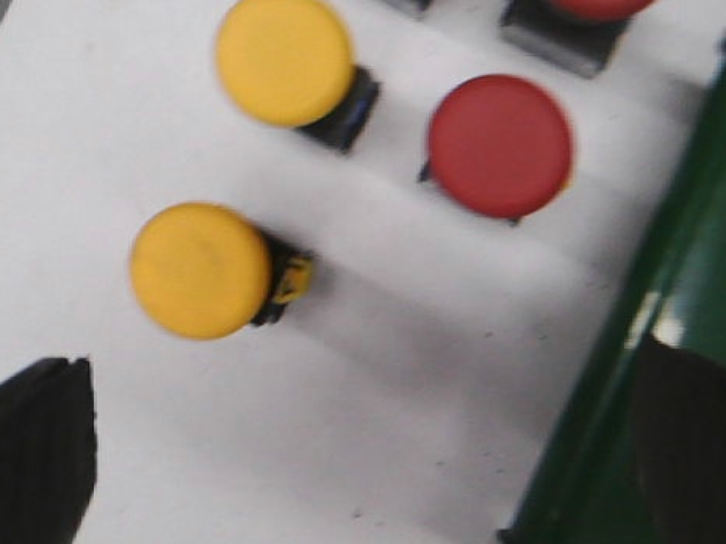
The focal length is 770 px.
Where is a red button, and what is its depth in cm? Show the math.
Pixel: (498, 133)
Endpoints: (500, 75), (500, 218)
Apparent size = 218 - 75 = 143 px
True size ~ 3.7 cm
Depth = focal length * true size / apparent size = 770 * 3.7 / 143 = 19.9 cm
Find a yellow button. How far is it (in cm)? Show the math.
Pixel: (283, 44)
Endpoints: (216, 57), (352, 57)
Apparent size = 352 - 216 = 136 px
True size ~ 3.7 cm
Depth = focal length * true size / apparent size = 770 * 3.7 / 136 = 20.9 cm
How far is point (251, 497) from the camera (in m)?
0.275
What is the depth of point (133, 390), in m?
0.280
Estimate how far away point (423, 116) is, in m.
0.274
